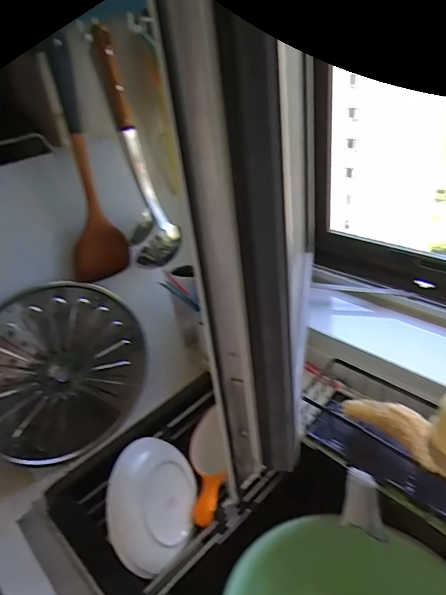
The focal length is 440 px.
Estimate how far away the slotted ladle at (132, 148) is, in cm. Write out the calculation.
Edges: (106, 26), (157, 268)
Actual size ≈ 35.6 cm
Apparent size = √((157 − 106)² + (268 − 26)²) = 247 px
Depth = focal length × actual size / apparent size = 440 × 35.6 / 247 = 63.4 cm
